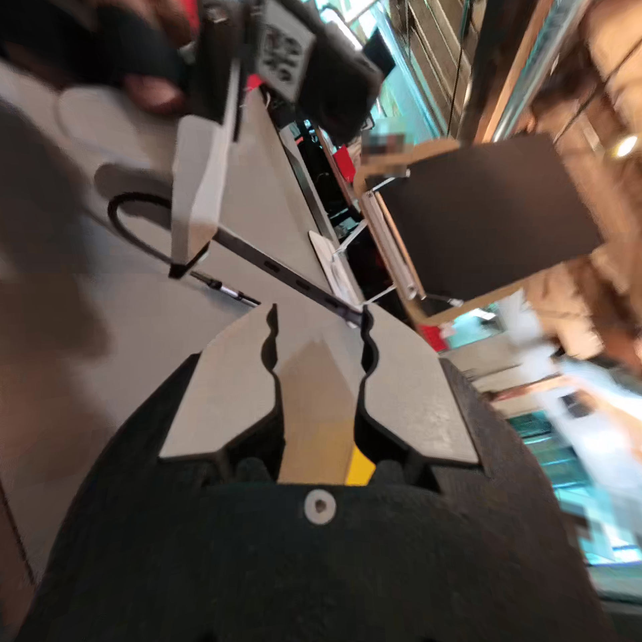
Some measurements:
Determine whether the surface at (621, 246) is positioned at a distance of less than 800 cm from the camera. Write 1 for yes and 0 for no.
1
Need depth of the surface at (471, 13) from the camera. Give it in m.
4.024 m
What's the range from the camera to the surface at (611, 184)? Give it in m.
3.332 m
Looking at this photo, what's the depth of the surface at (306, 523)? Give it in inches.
1.9 in
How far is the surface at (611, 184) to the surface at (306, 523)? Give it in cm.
516.4 cm
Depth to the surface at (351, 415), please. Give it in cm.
37.6 cm
